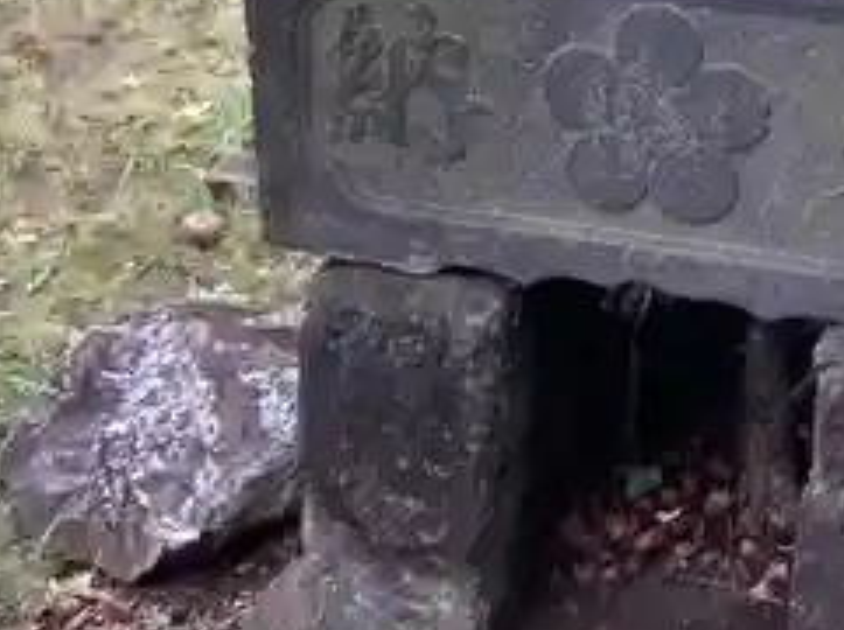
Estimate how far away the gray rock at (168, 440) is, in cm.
216.0
